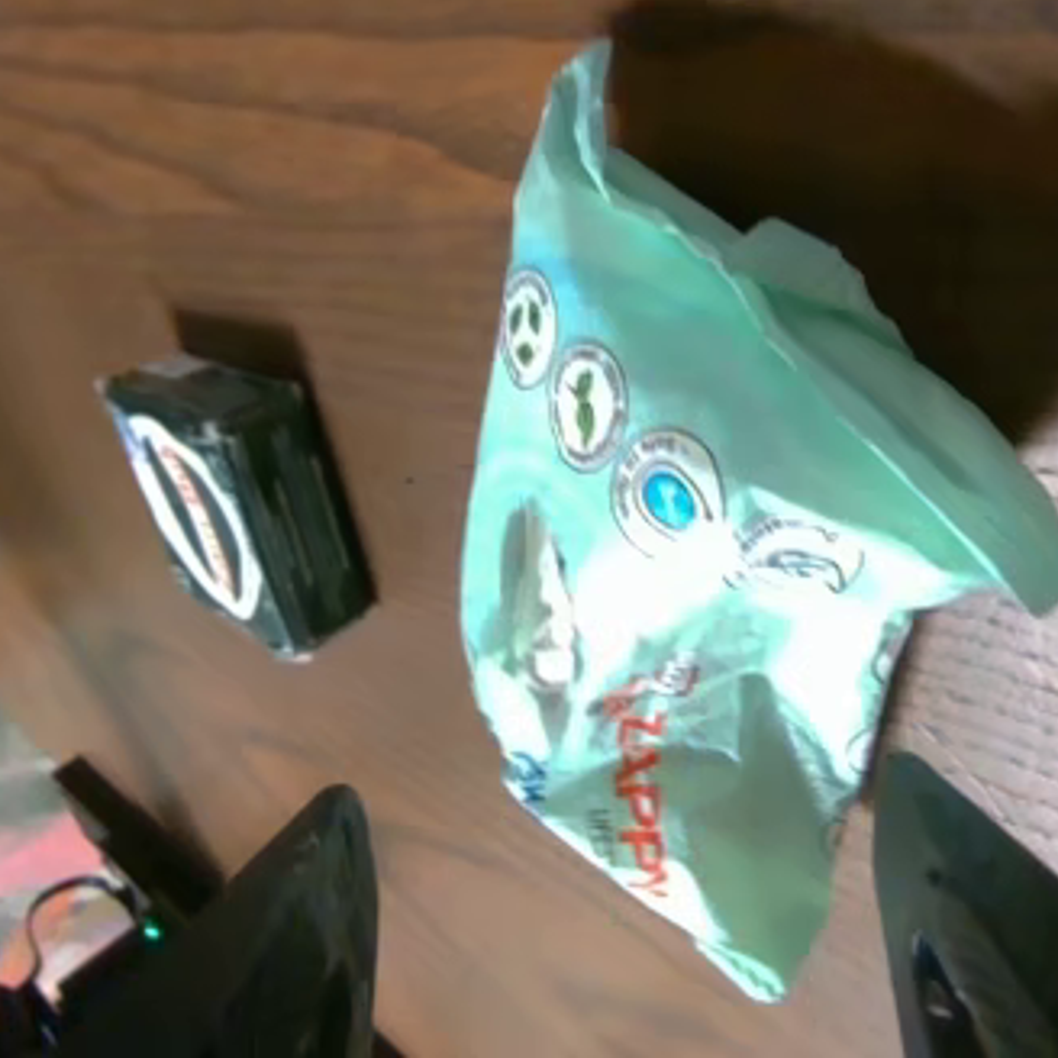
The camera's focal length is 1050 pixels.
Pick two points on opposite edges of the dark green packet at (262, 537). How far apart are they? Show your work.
True size ≈ 7.9 cm
Edges: (187, 355), (309, 650)
Size in pixels = √((309 - 187)² + (650 - 355)²) = 319 px
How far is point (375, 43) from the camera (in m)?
0.165
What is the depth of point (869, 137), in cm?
11.5
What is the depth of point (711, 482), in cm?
10.6
